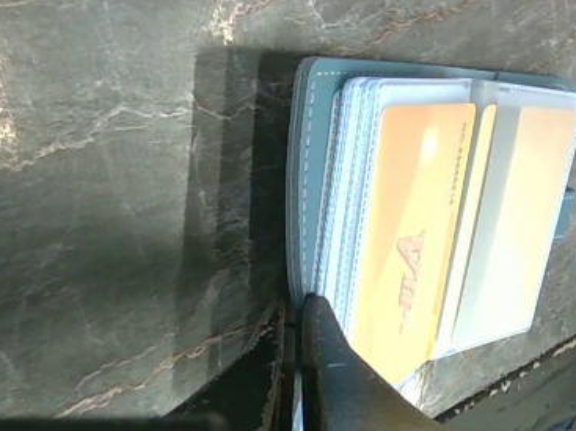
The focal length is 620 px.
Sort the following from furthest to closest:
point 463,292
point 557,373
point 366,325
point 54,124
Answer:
point 557,373
point 463,292
point 366,325
point 54,124

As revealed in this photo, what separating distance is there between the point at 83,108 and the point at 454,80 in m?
0.10

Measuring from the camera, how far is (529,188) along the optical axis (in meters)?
0.22

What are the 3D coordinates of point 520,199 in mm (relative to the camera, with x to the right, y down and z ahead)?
(82, -5, 214)

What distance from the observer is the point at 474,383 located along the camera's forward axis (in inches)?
10.66

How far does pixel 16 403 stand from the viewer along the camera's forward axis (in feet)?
0.41

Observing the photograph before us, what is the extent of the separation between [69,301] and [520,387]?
25.5 centimetres

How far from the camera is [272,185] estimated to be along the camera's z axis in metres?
0.15

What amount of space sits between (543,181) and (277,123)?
0.12 metres

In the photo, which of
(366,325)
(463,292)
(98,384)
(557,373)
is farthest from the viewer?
(557,373)

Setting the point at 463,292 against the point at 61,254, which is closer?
the point at 61,254

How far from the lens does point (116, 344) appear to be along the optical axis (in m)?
0.14

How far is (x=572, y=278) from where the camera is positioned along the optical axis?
31.6 cm

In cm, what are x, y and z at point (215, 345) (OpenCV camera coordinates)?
(-1.8, 3.3, 15.7)

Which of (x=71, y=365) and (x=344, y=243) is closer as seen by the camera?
(x=71, y=365)

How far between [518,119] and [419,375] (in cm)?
10.1

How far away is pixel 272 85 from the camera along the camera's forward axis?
0.15m

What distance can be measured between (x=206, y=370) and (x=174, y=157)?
0.06 m

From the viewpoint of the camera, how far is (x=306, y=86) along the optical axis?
0.464 feet

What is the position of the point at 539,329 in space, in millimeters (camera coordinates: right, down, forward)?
(127, 58, 305)

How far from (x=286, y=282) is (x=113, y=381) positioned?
0.05 m

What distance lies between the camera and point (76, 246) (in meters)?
0.12

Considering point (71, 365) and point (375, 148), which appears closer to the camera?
point (71, 365)
